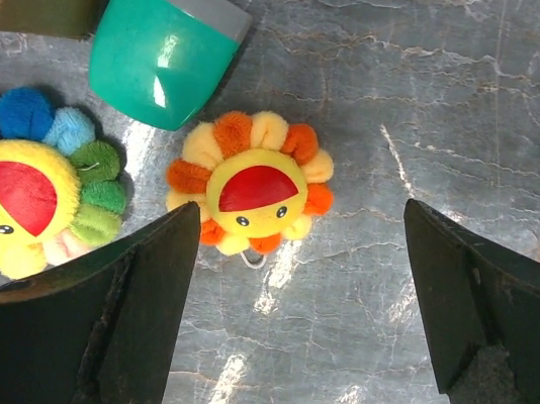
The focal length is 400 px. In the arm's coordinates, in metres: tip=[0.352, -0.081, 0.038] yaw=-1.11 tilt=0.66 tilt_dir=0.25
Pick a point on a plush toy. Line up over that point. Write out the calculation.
Plush toy: at (256, 171)
Where the gripper would land: (297, 204)
Offset right in the image ~ -0.016 m
Offset up in the image ~ 0.016 m
Image right, in the arm's axes = (cos(yaw), sin(yaw)) = (cos(-1.11), sin(-1.11)) = (0.445, -0.896)
Image up, in the arm's axes = (-sin(yaw), cos(yaw)) = (0.896, 0.445)
Move = offset right * image right + offset up * image up = -0.016 * (0.445, -0.896) + 0.016 * (0.896, 0.445) = (0.007, 0.021) m
New position = tip + move = (0.352, -0.081) + (0.007, 0.021) = (0.359, -0.060) m
Distance to move = sqrt(0.007**2 + 0.021**2) = 0.022 m
Lined up already (within 0.02 m)? 0.022 >= 0.02, so no
